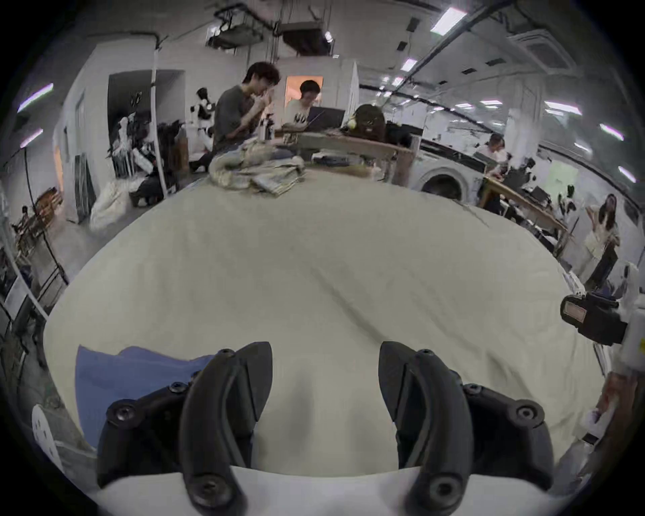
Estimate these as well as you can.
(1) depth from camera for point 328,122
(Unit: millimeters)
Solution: 1262
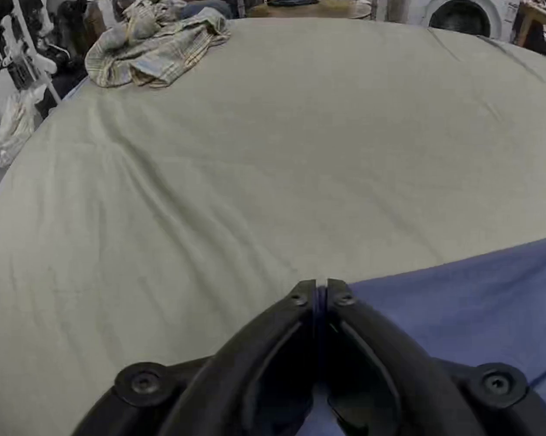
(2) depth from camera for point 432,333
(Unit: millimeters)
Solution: 129
